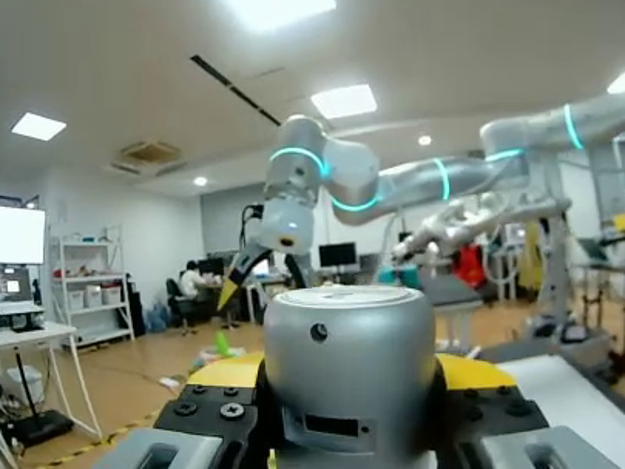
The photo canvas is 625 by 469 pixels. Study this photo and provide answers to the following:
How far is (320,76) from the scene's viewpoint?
2753mm

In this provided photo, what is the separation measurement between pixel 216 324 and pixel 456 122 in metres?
4.84

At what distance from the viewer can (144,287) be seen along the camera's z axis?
16.178ft

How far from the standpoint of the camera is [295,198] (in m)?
0.54

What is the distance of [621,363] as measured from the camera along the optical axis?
1306 mm

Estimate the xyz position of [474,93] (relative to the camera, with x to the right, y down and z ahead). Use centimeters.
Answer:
(179.0, -159.5, 310.7)

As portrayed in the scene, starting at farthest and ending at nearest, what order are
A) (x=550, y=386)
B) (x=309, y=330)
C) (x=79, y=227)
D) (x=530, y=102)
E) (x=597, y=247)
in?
(x=79, y=227)
(x=530, y=102)
(x=597, y=247)
(x=550, y=386)
(x=309, y=330)

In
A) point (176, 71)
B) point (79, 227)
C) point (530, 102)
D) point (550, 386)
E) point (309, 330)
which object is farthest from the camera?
point (79, 227)

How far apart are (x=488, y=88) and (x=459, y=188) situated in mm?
3190

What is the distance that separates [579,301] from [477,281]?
1533 mm

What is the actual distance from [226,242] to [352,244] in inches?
87.60

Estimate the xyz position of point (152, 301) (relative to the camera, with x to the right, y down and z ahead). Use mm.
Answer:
(-2742, 1147, 5006)

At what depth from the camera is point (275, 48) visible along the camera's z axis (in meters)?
2.27

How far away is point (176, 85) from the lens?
101.03 inches

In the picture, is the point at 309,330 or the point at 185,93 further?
the point at 185,93

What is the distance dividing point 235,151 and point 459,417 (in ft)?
15.34

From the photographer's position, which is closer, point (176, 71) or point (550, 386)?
point (550, 386)

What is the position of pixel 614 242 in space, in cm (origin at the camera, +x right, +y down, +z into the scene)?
(405.1, 19.1, 302.2)

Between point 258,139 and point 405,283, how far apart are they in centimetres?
299.3

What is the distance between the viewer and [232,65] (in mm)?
2424

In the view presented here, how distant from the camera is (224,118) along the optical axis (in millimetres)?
3404

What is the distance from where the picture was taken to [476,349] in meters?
0.72

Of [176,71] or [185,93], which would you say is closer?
[176,71]
